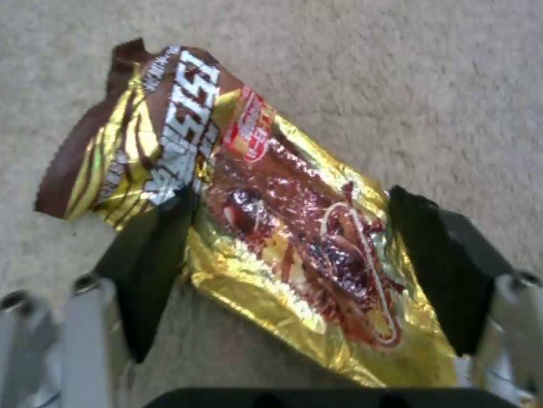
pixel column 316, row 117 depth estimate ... 14.8 cm
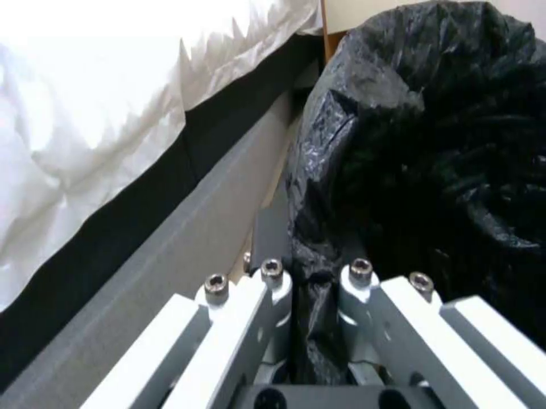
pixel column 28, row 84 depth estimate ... 29.9 cm
